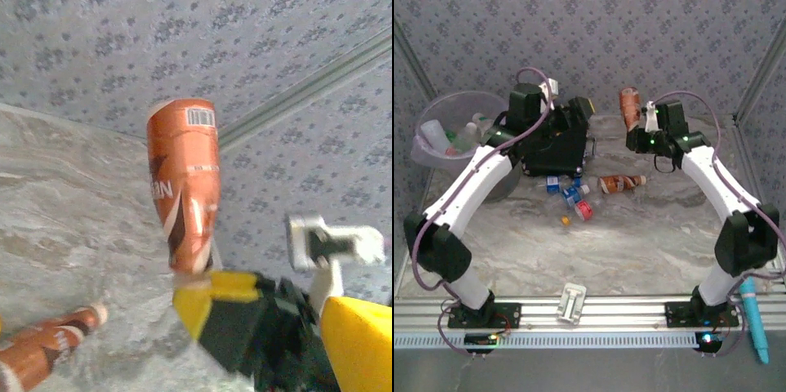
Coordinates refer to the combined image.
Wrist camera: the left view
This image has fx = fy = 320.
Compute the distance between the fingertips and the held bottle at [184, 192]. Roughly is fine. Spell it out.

six inches

